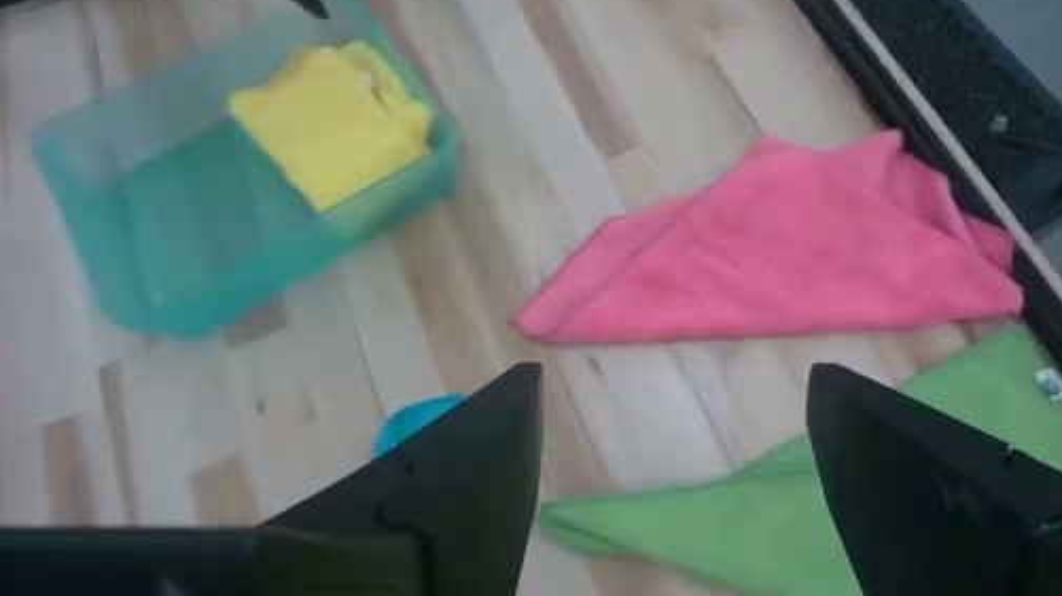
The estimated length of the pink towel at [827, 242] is 29.9 cm.
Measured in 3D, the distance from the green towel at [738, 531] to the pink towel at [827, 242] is 21.7 cm.
